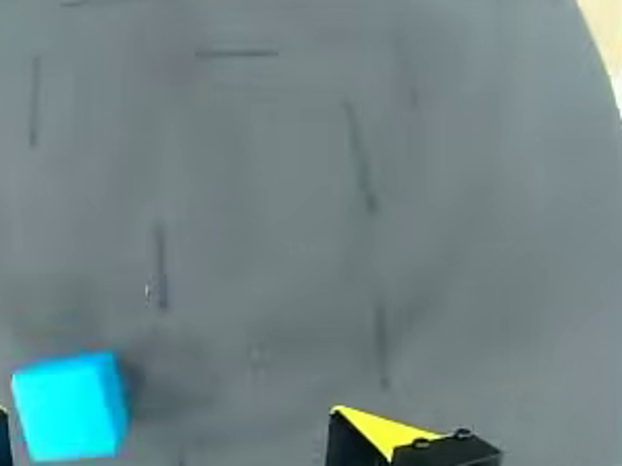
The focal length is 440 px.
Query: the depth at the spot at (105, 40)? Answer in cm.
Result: 15.7 cm
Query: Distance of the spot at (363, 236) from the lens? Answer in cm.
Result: 17.4 cm
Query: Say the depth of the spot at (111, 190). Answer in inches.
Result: 5.9 in
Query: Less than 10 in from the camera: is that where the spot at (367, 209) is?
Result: Yes
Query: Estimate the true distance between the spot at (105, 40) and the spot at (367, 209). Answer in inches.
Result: 5.1 in
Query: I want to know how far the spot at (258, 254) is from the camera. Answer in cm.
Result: 16.2 cm
